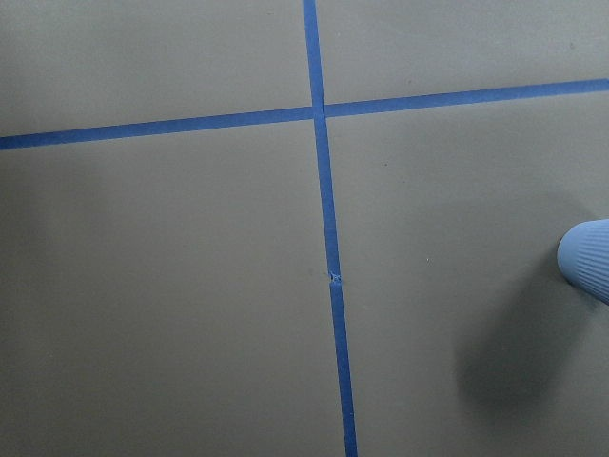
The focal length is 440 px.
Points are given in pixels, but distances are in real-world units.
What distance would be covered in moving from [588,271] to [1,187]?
1.475ft

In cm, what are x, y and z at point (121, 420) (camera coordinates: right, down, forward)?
(-15.2, 15.7, 36.5)

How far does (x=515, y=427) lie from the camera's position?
372 mm

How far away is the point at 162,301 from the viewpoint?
359 mm

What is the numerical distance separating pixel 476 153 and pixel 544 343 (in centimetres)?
16.8

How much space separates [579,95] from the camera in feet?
1.159

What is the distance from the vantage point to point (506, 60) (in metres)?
0.350

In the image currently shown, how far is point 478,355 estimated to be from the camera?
0.367 m

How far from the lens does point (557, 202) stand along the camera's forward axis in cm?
35.9

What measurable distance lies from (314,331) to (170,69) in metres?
0.238

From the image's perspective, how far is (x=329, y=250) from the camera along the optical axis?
1.177 feet

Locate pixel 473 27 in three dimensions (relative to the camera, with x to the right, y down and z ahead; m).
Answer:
(0.132, -0.160, 0.348)

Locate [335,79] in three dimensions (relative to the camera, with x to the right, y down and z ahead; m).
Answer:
(0.024, -0.119, 0.349)

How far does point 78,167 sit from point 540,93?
372 millimetres

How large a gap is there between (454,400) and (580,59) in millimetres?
295

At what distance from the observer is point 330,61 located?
0.348m

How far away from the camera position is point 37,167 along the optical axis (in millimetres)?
349

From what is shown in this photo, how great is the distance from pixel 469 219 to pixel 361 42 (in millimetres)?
165
